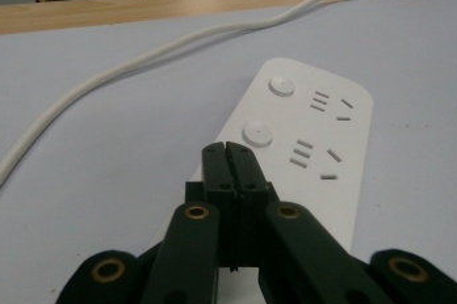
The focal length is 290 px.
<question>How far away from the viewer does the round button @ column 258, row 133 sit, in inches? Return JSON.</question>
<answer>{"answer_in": 5.4}</answer>
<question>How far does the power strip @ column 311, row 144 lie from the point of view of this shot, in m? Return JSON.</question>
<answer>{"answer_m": 0.137}</answer>
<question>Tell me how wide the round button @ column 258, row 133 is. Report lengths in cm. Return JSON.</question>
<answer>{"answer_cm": 1.5}</answer>
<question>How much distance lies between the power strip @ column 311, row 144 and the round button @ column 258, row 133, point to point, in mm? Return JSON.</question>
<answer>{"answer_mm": 27}</answer>
